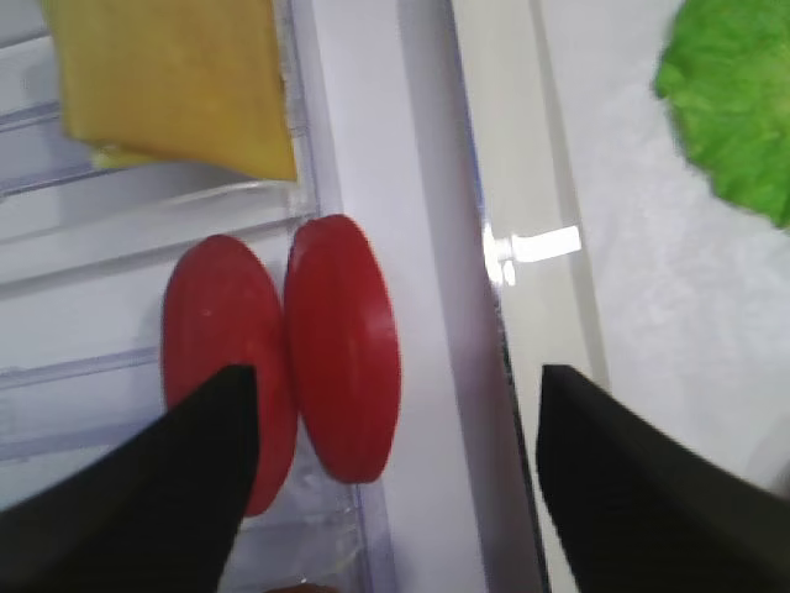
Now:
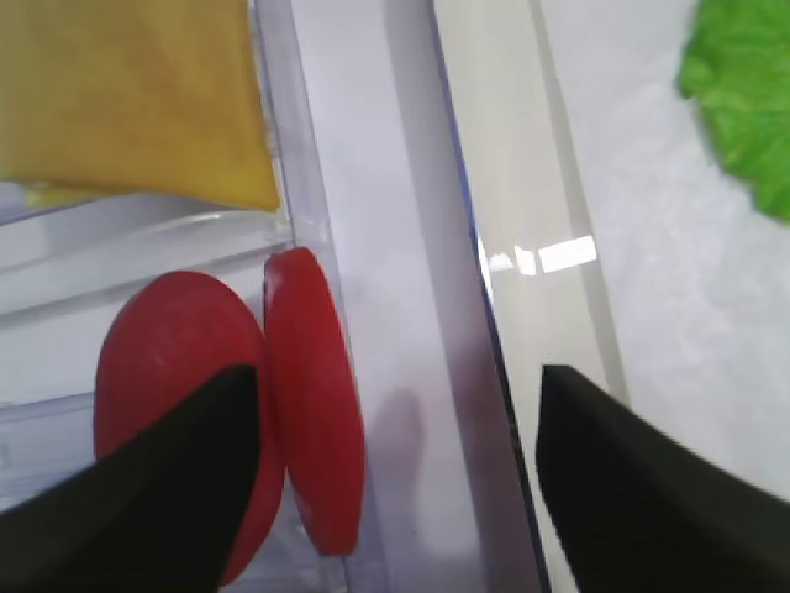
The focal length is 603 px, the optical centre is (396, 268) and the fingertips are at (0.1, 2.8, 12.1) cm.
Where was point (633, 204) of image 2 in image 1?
[614, 190]
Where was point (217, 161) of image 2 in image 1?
[245, 135]
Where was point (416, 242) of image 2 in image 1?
[422, 227]
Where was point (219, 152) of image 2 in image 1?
[246, 127]
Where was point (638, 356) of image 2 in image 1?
[612, 320]
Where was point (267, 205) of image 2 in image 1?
[287, 179]
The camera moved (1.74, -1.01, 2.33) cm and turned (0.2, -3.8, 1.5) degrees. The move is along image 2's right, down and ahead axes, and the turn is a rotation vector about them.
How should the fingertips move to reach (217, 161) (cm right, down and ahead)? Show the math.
In image 1: (245, 135)
Lens distortion: small
With the camera's turn undone = (245, 135) rotated by (-0.2, 3.8, -1.5) degrees = (284, 143)
Disparity in x = 284 − 217 = 67 px
Pixels from centre = 284 − 396 = -112 px
Depth = (focal length × move right − pixels from centre × move ahead) / disparity = (603 × 1.74 − (-112) × 2.33) / 67 = (1049.22 − (-260.96)) / 67 = 1310.18 / 67 = 19.6 cm
Right of the camera = (x − centre x) × depth / focal length = (217 − 396) × 19.6 / 603 = -5.8 cm
Down from the camera = (y − centre y) × depth / focal length = (161 − 268) × 19.6 / 603 = -3.5 cm
Offset = (right, down, depth) − fingertips = (-5.8, -3.5, 19.6) − (0.1, 2.8, 12.1) = (-5.9, -6.3, 7.5) cm
Between the fingers? no
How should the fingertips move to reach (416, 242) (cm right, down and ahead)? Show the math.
In image 1: (422, 227)
Lens distortion: small
With the camera's turn undone = (422, 227) rotated by (-0.2, 3.8, -1.5) degrees = (461, 228)
Disparity in x = 461 − 416 = 45 px
Pixels from centre = 461 − 396 = 65 px
Depth = (focal length × move right − pixels from centre × move ahead) / disparity = (603 × 1.74 − 65 × 2.33) / 45 = (1049.22 − 151.45) / 45 = 897.77 / 45 = 20.0 cm
Right of the camera = (x − centre x) × depth / focal length = (416 − 396) × 20.0 / 603 = 0.7 cm
Down from the camera = (y − centre y) × depth / focal length = (242 − 268) × 20.0 / 603 = -0.9 cm
Offset = (right, down, depth) − fingertips = (0.7, -0.9, 20.0) − (0.1, 2.8, 12.1) = (0.6, -3.7, 7.9) cm
Between the fingers? no
